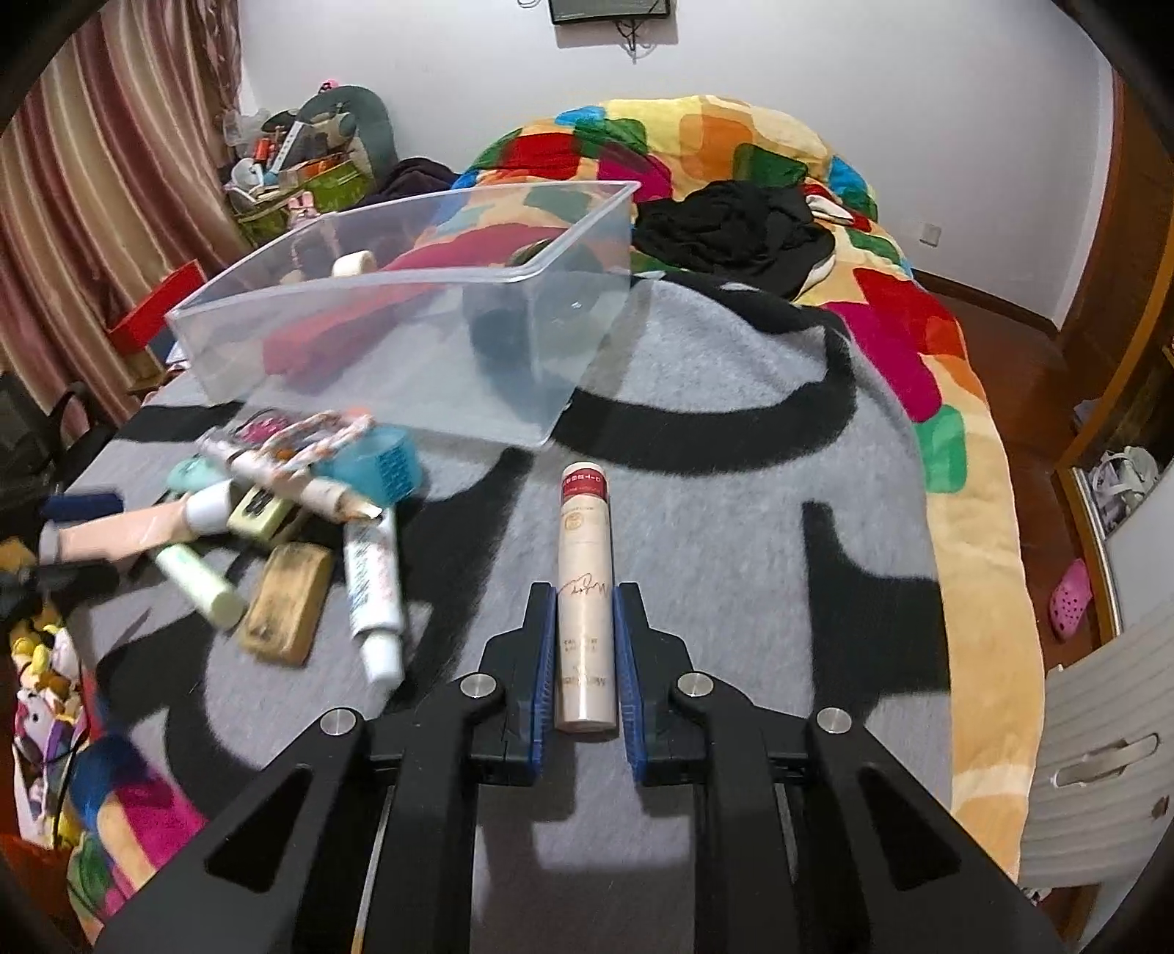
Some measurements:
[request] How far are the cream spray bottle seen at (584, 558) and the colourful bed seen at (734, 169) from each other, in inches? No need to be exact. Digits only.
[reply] 33
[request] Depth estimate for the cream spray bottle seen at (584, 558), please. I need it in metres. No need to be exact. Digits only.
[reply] 0.12
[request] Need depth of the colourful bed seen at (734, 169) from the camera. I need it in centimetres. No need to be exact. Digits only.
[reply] 63
